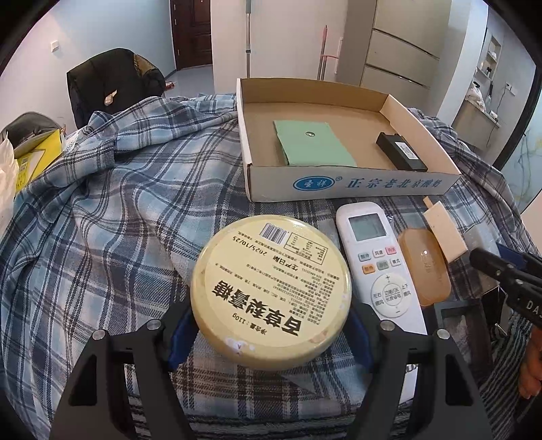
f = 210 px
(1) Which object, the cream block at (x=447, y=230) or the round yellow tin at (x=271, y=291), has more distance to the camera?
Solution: the cream block
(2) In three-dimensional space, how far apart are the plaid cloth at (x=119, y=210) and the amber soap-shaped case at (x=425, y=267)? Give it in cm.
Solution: around 25.3 centimetres
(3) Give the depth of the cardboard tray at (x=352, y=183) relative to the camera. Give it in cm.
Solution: around 15.0 centimetres
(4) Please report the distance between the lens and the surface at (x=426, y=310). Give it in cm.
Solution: around 10.6 centimetres
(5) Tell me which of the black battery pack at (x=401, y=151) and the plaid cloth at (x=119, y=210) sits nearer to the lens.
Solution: the plaid cloth
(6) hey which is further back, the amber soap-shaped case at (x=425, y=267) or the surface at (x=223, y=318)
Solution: the amber soap-shaped case at (x=425, y=267)
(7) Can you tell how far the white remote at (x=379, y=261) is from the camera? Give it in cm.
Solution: around 12.0 centimetres
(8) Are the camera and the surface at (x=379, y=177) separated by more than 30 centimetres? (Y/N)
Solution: N
